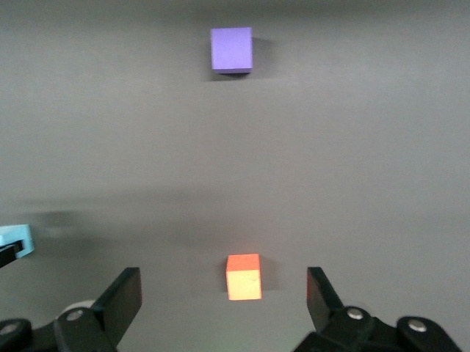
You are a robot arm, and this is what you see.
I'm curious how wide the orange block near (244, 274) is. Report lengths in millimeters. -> 64 mm, roughly.
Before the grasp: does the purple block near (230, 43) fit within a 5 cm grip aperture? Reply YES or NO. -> NO
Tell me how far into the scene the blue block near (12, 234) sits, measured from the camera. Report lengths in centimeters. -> About 55.0 cm from the camera.
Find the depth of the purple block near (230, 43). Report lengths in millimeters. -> Estimated at 443 mm.
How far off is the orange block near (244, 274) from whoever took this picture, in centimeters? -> I'd estimate 53.5 cm.
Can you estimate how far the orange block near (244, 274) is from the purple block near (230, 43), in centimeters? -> Approximately 40.5 cm.
